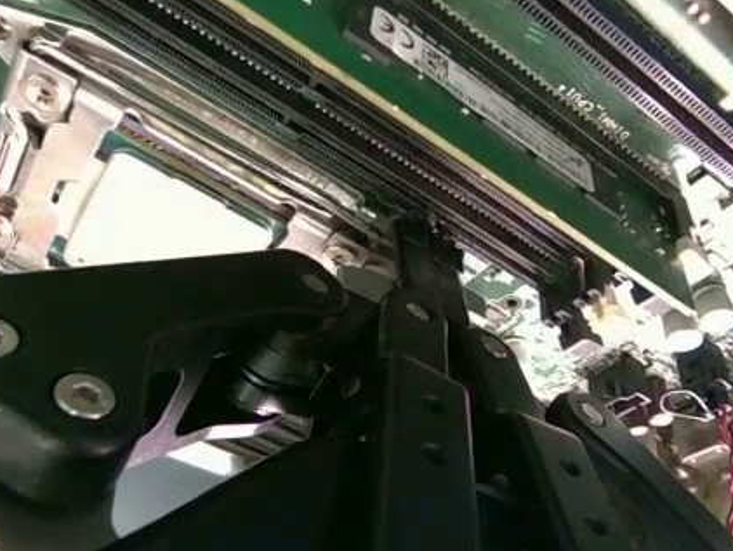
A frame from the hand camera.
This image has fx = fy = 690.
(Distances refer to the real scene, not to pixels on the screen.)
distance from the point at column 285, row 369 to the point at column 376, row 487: 0.040 m
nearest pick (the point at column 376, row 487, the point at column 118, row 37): the point at column 376, row 487
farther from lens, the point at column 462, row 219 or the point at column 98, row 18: the point at column 462, row 219
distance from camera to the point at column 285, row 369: 0.110 m
